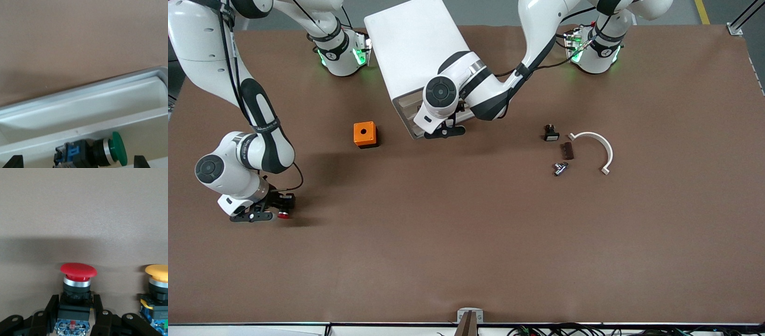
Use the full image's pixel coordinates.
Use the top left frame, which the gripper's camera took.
<question>Distance, please: fingertips to the green-capped button located at x=91, y=153. Give it in centimetres. Leave out the unit.</question>
<answer>3.9</answer>
